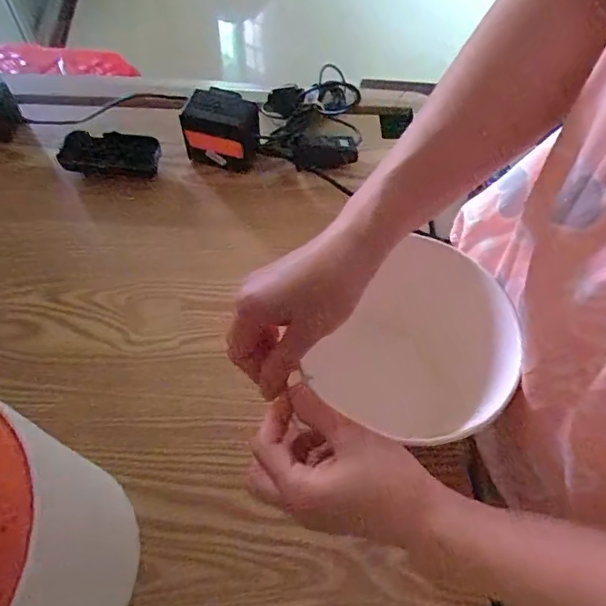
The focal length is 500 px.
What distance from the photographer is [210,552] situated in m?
0.397

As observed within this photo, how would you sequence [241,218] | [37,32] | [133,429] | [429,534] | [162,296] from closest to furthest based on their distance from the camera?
[429,534] → [133,429] → [162,296] → [241,218] → [37,32]

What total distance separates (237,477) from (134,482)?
8.6 centimetres

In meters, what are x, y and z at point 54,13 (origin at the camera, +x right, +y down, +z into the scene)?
(-1.061, -1.234, 2.129)

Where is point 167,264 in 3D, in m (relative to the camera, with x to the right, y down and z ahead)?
(-0.144, -0.041, 0.530)

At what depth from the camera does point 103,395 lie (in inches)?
18.04

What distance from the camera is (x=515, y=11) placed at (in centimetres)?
29.2

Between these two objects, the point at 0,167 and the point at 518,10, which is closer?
the point at 518,10

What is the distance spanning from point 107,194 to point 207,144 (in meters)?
0.128

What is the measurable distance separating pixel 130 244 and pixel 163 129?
0.162 meters

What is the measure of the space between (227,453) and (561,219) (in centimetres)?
32.0

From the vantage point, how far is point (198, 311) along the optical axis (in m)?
0.508

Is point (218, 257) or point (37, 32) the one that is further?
point (37, 32)

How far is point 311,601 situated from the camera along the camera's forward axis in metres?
0.385

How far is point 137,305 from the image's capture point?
0.506 m

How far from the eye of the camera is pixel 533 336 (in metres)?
0.314

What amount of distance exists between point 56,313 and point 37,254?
0.081 meters

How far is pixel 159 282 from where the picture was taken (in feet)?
1.703

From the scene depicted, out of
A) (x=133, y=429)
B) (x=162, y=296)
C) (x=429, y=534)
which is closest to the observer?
(x=429, y=534)

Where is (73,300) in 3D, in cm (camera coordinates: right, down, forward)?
(-23.2, -0.3, 50.5)

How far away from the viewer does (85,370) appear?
46.9 cm

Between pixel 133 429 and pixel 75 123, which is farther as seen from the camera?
pixel 75 123

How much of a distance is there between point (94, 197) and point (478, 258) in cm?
42.4
